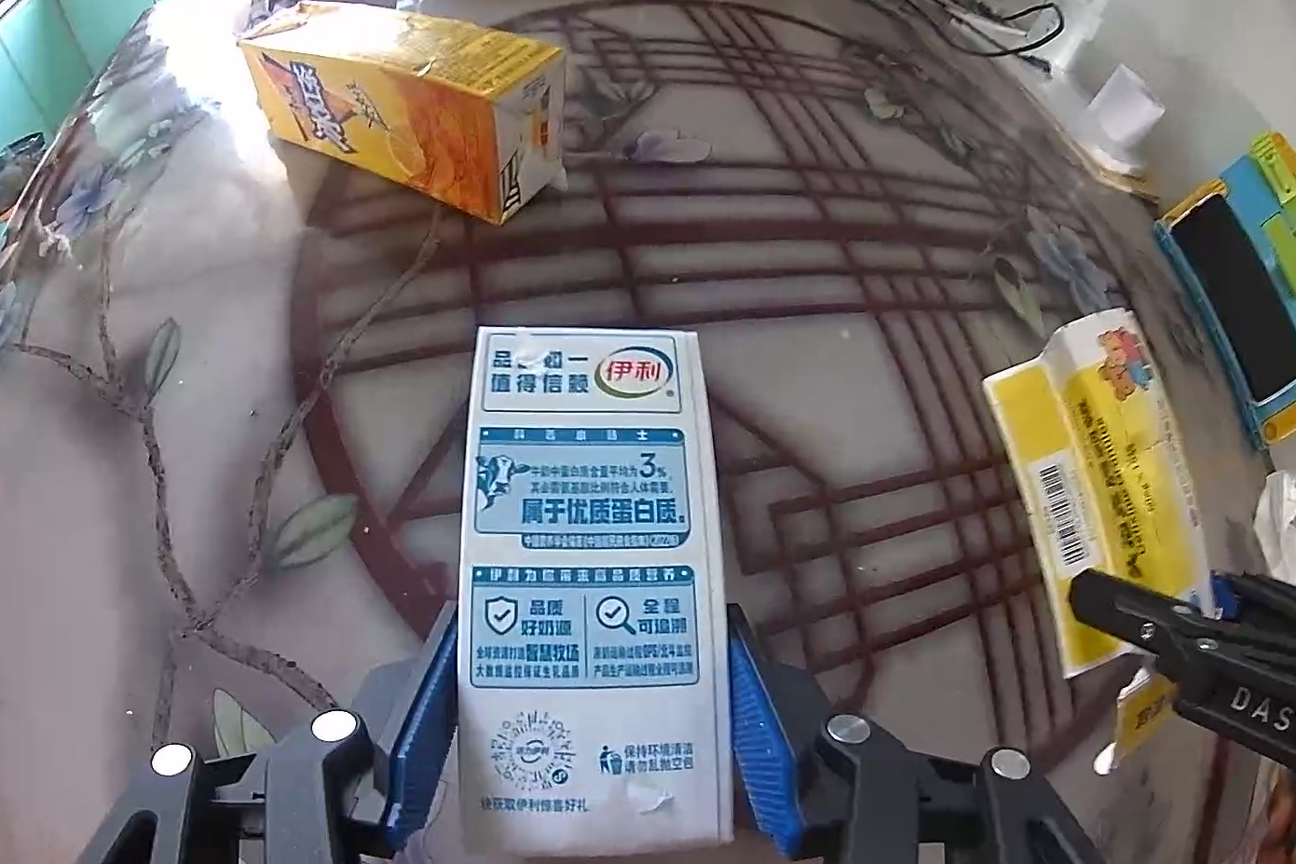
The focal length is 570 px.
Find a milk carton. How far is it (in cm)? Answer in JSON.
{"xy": [594, 721], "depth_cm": 9.6}
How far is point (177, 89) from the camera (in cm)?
21.1
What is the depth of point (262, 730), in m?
0.123
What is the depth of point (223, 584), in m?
0.135
